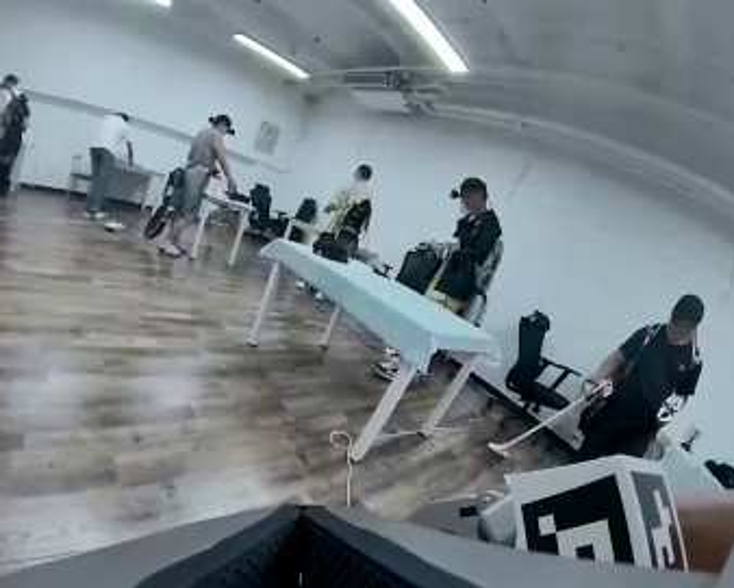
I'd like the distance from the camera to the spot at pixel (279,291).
3.67 m
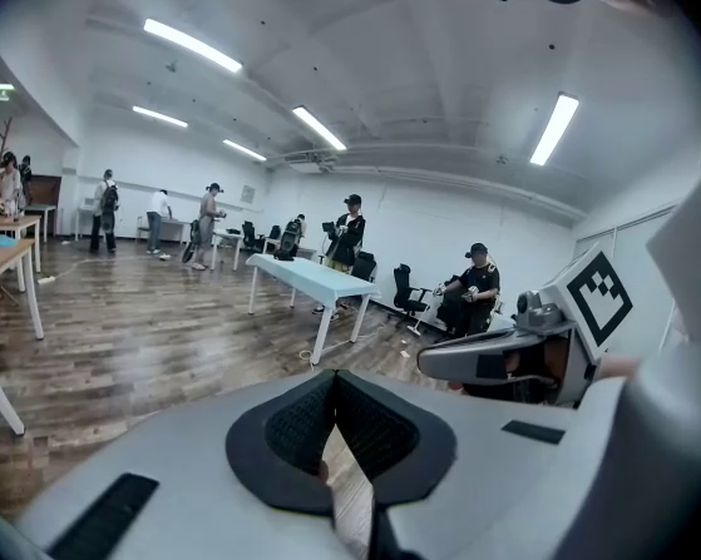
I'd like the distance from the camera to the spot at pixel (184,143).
3.26 m
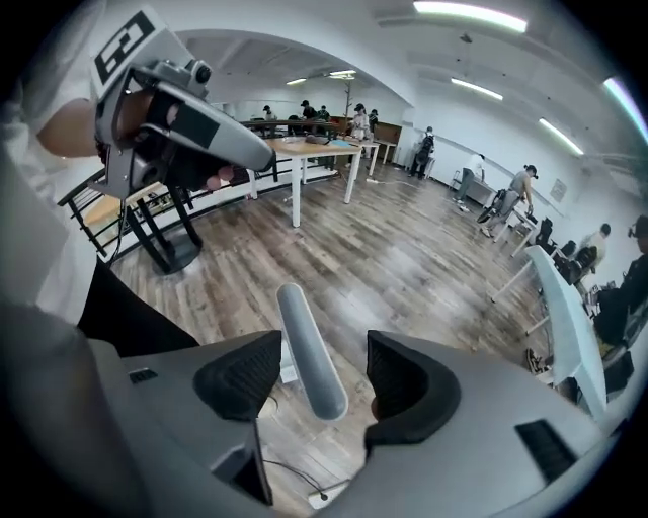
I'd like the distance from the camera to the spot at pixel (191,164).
0.09 m
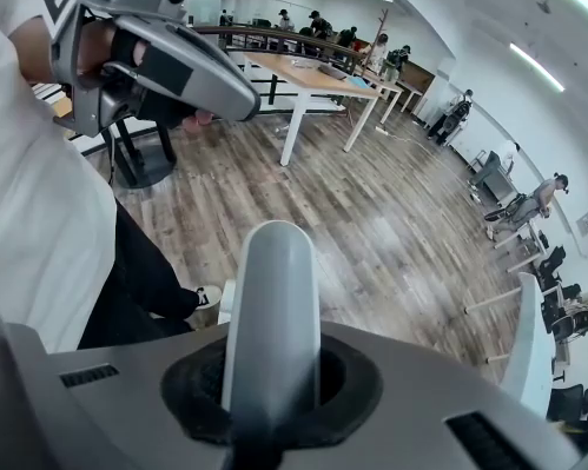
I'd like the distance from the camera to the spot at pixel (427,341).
1.12 m
